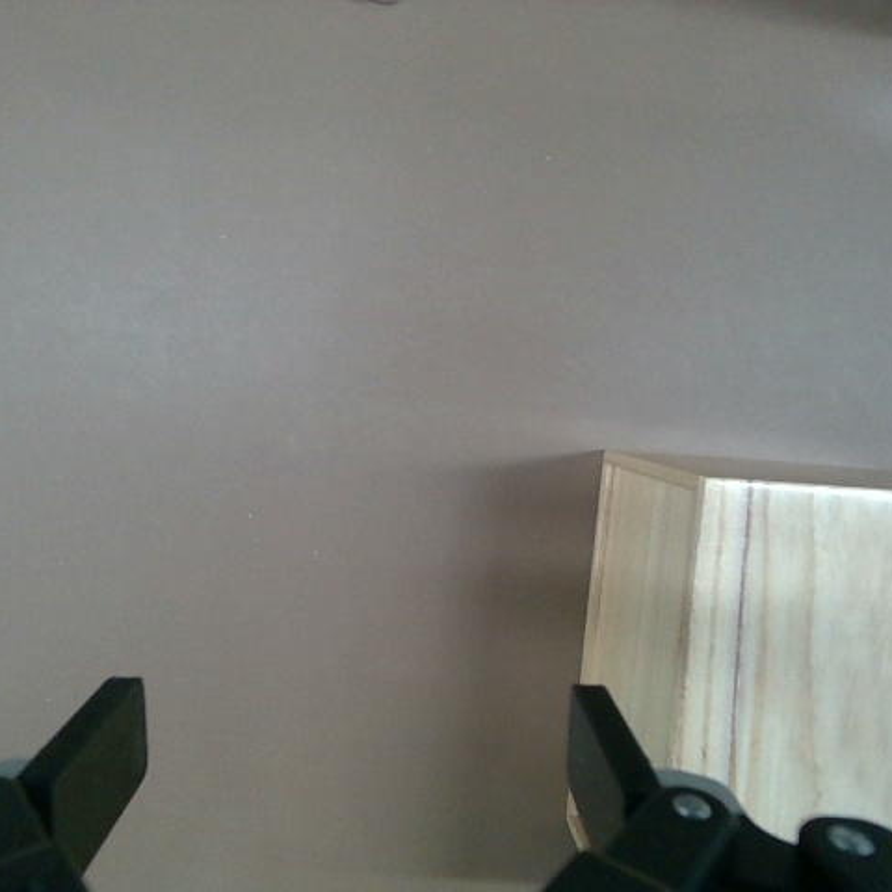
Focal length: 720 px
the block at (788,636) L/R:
right
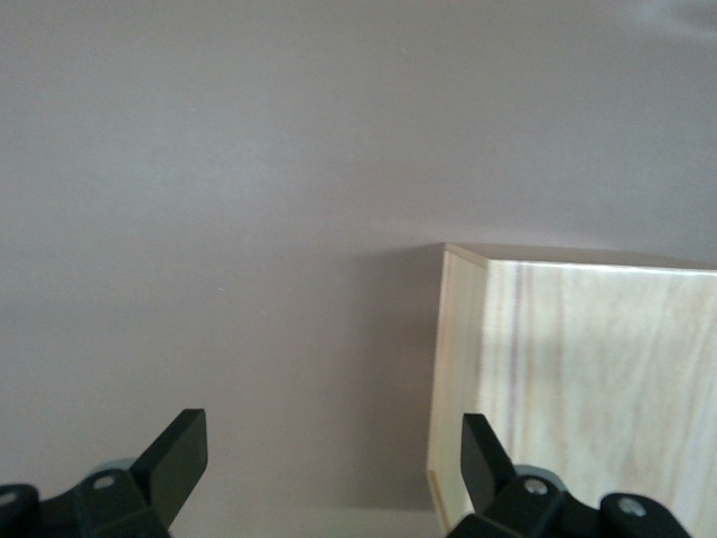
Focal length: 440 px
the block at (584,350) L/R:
right
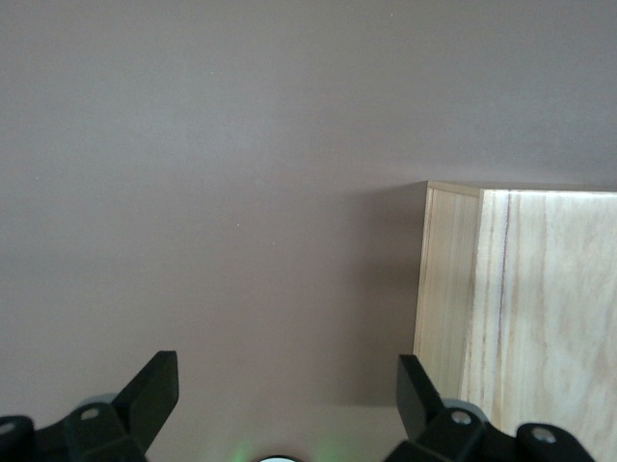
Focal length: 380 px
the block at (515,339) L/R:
right
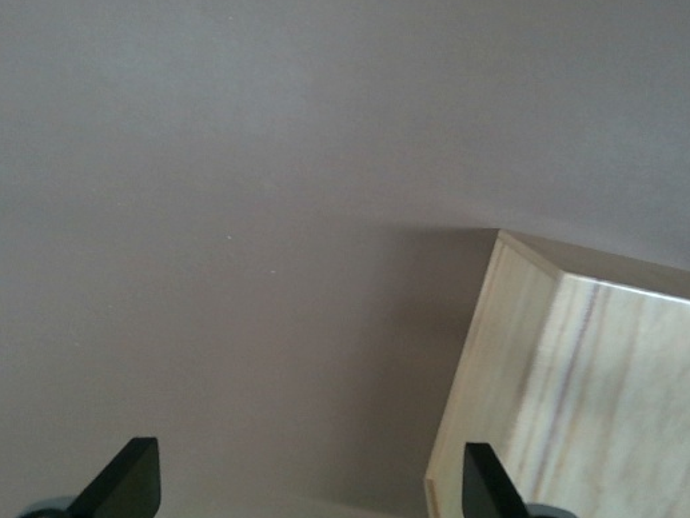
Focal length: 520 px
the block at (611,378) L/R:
right
